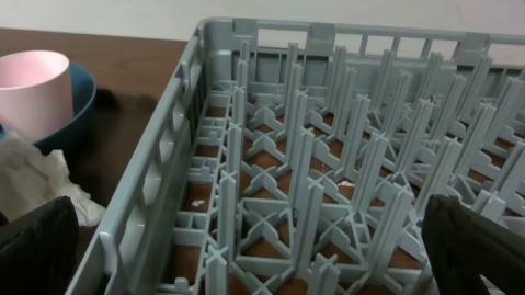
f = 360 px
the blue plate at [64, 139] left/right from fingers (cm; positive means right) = -16.5
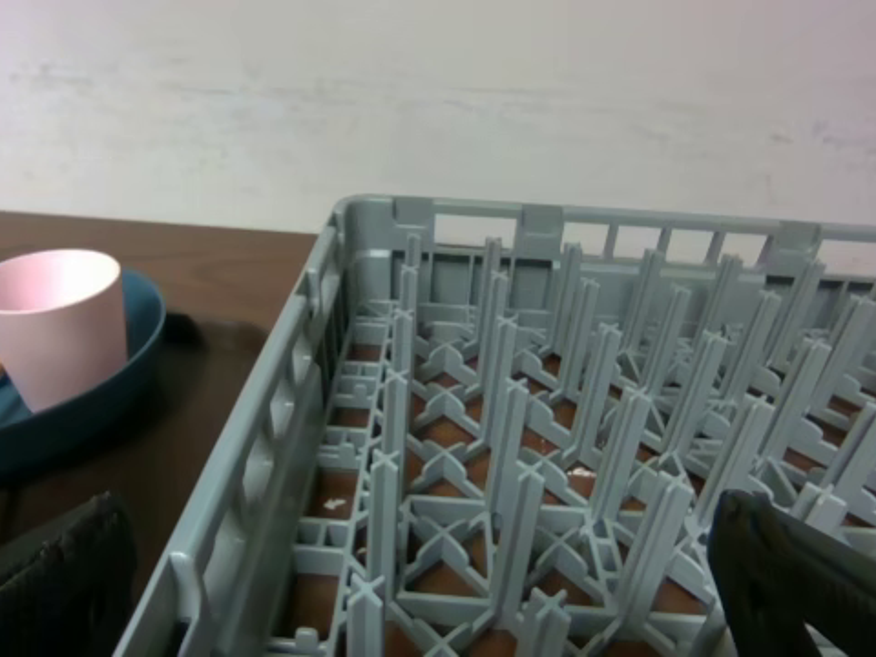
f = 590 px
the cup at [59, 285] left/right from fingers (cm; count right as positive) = -21.0
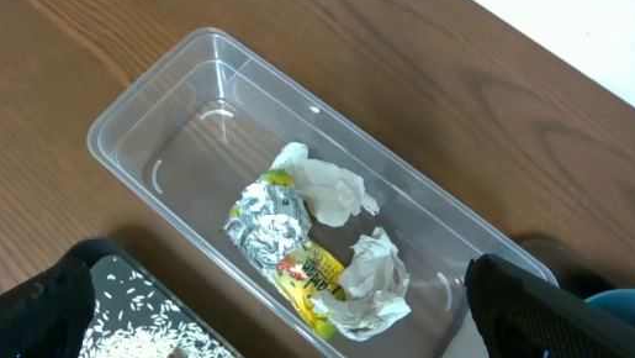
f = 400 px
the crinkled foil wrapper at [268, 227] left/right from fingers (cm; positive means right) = -0.7
